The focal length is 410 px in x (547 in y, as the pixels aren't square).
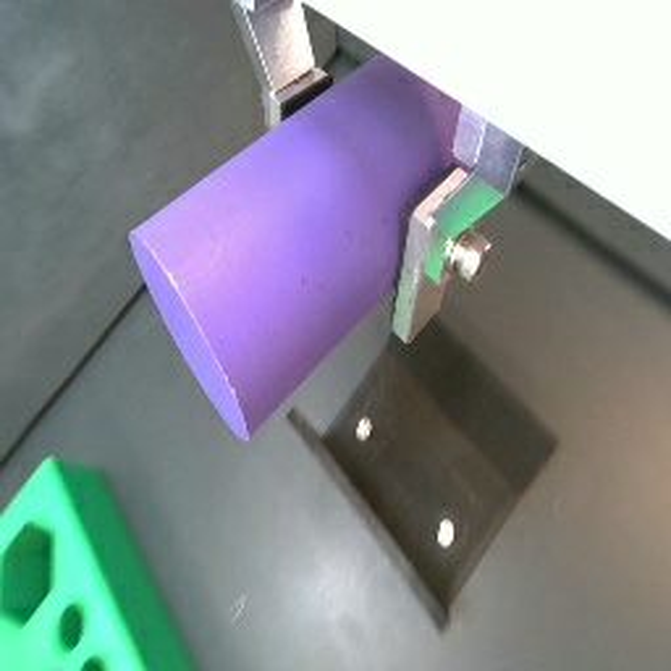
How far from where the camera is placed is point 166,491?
1.095ft

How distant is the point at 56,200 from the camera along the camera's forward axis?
1.163 feet

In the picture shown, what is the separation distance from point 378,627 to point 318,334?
215mm

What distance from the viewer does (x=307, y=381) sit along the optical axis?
33.0 cm

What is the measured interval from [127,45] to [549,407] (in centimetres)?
40.2

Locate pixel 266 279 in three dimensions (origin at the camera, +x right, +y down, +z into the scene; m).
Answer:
(-0.015, -0.011, 0.102)

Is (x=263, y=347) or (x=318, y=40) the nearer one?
(x=263, y=347)

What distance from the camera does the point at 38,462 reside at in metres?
0.374

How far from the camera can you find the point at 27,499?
12.03 inches

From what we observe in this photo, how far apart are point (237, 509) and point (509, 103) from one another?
295 millimetres

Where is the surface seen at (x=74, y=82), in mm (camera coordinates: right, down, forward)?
(-214, -162, 343)

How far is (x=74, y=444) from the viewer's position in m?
0.369

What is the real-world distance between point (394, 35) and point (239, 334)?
2.30 inches

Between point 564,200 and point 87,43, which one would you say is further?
point 87,43

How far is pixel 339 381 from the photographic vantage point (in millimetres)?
323

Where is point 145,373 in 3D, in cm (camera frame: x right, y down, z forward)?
(-16.5, 2.4, 37.1)

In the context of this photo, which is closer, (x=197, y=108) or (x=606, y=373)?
(x=606, y=373)

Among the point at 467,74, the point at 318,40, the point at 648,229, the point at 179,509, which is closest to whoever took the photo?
the point at 467,74

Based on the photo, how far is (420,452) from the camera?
11.30 inches

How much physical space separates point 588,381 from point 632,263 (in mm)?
71

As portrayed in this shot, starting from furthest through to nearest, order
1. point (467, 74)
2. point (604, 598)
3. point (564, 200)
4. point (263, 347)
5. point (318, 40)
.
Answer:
point (318, 40) → point (564, 200) → point (604, 598) → point (263, 347) → point (467, 74)

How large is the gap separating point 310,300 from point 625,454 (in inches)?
10.11

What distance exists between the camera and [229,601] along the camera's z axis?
298 millimetres
